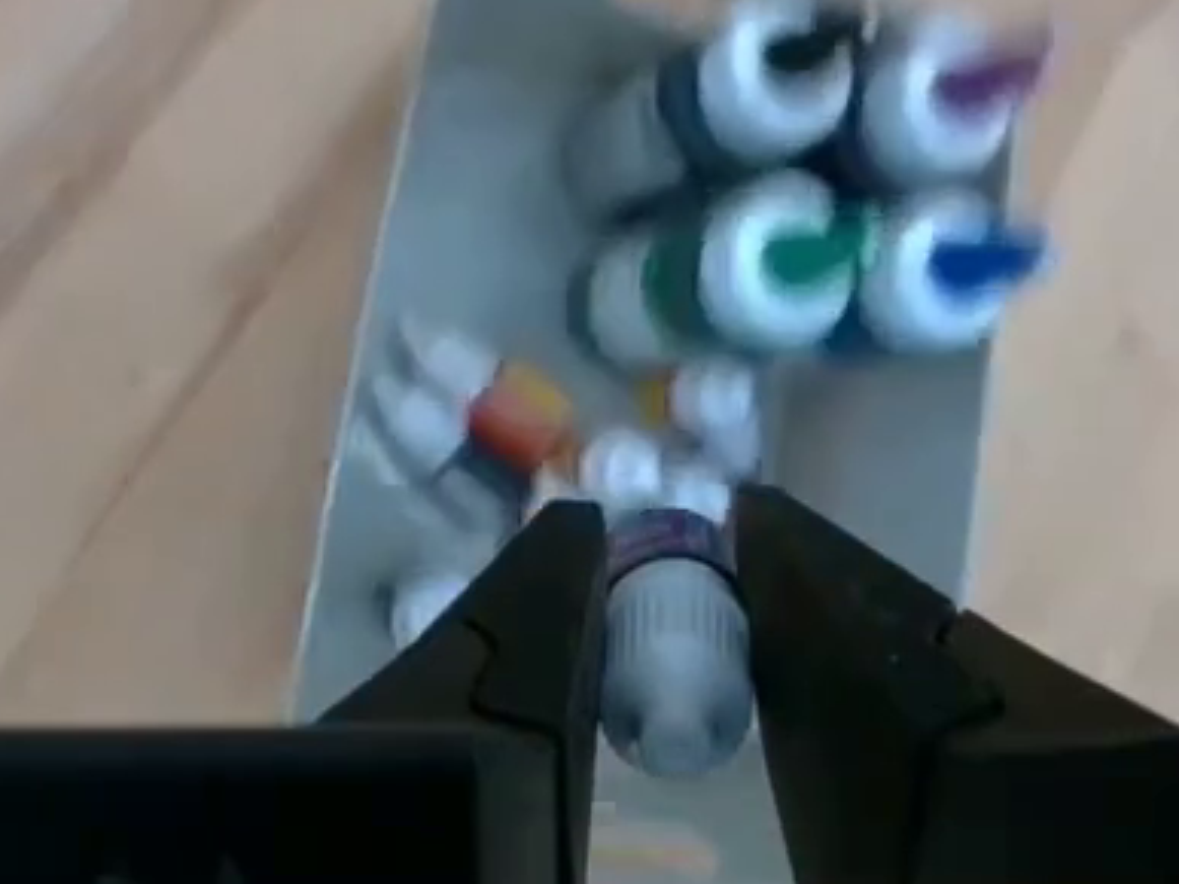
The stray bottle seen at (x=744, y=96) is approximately 3.0 cm in width.
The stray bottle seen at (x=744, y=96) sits 18.9 cm from the camera.
